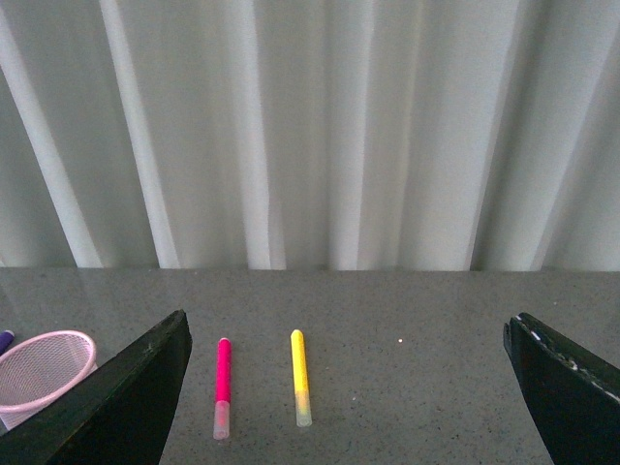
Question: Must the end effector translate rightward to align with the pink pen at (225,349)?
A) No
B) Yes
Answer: A

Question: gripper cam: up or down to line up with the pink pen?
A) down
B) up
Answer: A

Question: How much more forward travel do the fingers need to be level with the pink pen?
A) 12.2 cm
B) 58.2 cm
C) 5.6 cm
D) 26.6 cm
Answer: D

